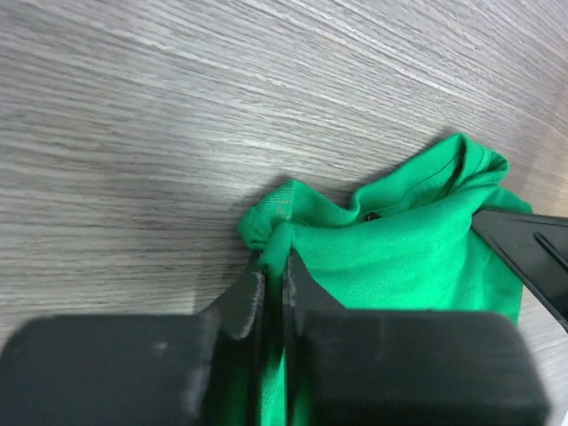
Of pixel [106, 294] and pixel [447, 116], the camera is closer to pixel [106, 294].
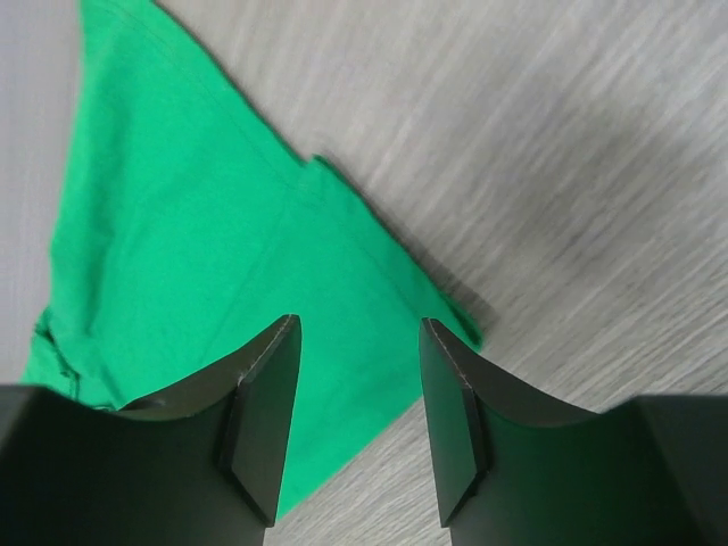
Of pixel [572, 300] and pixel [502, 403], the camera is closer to pixel [502, 403].
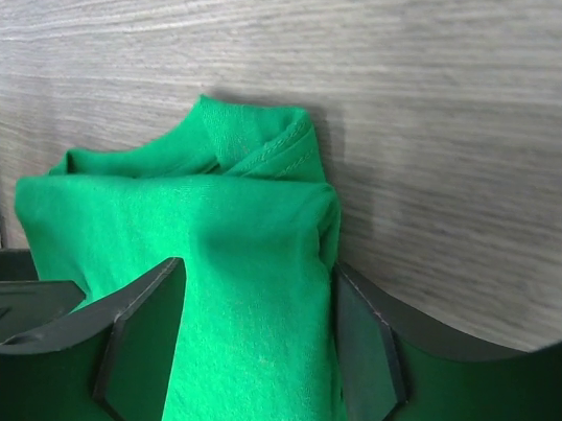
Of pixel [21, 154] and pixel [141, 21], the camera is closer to pixel [141, 21].
